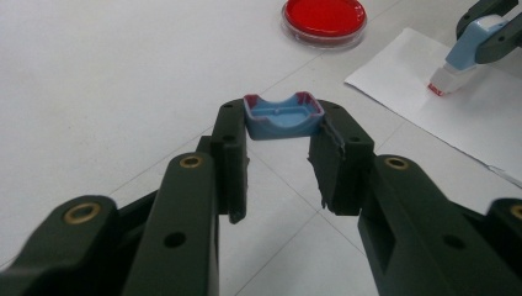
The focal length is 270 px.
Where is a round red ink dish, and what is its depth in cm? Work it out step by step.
Pixel: (324, 19)
Opposite edges: (287, 22), (366, 22)
Apparent size = 366 - 287 = 79 px
Actual size ≈ 7.3 cm
Depth = focal length * actual size / apparent size = 270 * 7.3 / 79 = 24.9 cm
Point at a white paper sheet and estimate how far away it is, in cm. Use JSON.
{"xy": [443, 120], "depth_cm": 19.6}
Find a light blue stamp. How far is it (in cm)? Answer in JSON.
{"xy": [465, 49], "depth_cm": 17.7}
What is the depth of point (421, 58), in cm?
23.6
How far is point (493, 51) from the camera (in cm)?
16.9
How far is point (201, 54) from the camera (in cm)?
23.4
